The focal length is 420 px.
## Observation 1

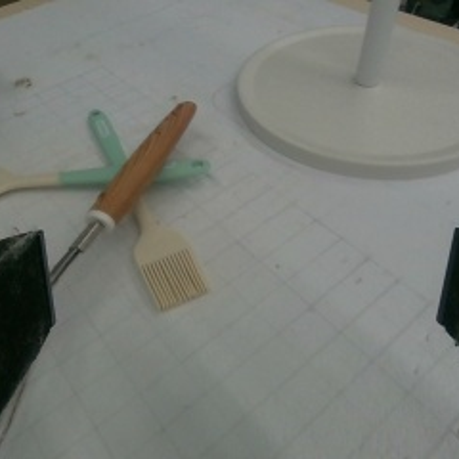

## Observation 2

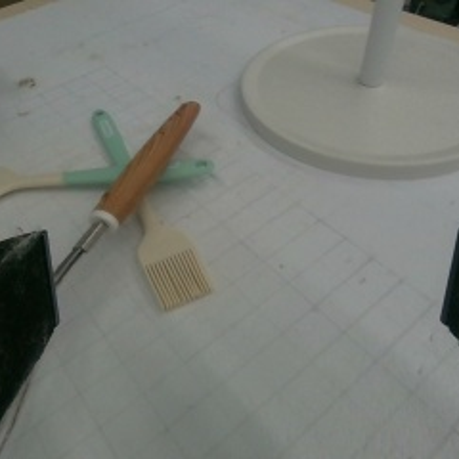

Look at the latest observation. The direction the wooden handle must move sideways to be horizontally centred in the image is right.
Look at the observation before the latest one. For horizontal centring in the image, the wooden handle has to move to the right.
